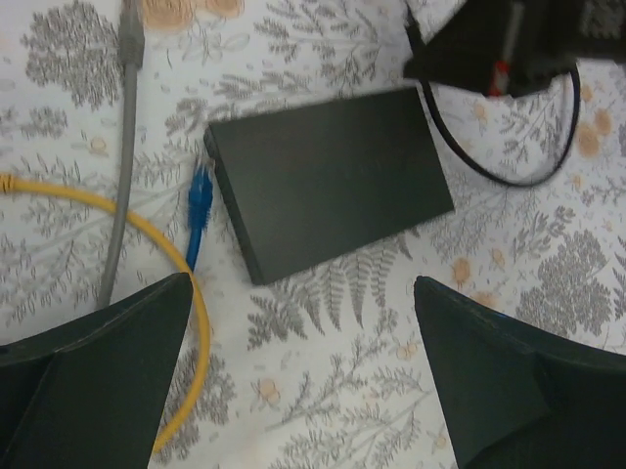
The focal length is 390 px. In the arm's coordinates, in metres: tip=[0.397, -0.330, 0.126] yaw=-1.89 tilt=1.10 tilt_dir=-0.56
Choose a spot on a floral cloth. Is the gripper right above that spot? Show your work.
Floral cloth: pixel (320, 378)
Spot straight below the gripper: (235, 290)
Gap right in the picture ≈ 0.060 m
Gap up in the picture ≈ -0.057 m
Picture right, in the arm's axes = (cos(yaw), sin(yaw)) = (cos(-1.89), sin(-1.89)) = (-0.314, -0.949)
Picture up, in the arm's axes = (-sin(yaw), cos(yaw)) = (0.949, -0.314)
Move = gap right × picture right + gap up × picture up = 0.060 × (-0.314, -0.949) + (-0.057) × (0.949, -0.314) = (-0.073, -0.039) m
Goal = tip + move = (0.397, -0.330) + (-0.073, -0.039) = (0.324, -0.369) m
Distance to move = √((-0.073)² + (-0.039)²) = 0.083 m
Lined up (within 0.02 m)? 0.083 ≥ 0.02, so no
